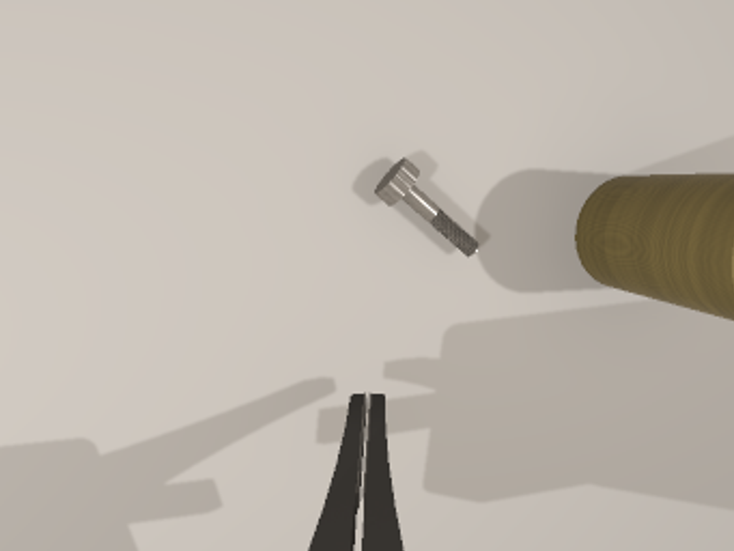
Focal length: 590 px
Point column 425, row 123 is at a depth of 18.7 cm.
Taking depth into account, the cylinder @ column 726, row 244 and point column 50, row 244 are 17.8 cm apart.
The cylinder @ column 726, row 244 sits 13.9 cm from the camera.
